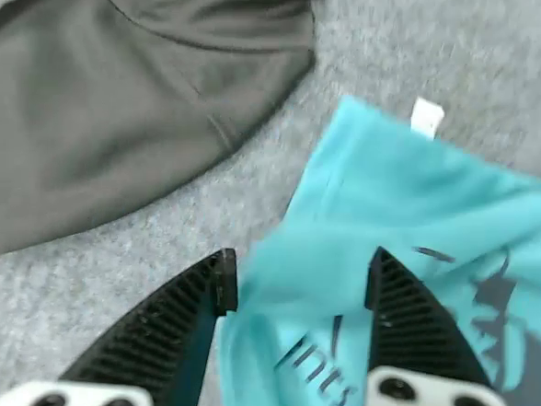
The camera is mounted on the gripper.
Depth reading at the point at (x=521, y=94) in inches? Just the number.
8.1
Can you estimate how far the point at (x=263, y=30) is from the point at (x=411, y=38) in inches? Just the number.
2.8
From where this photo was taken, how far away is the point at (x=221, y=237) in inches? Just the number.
7.5
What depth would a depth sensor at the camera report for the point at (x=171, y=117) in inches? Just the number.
7.4
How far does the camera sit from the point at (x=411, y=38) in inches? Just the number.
7.9
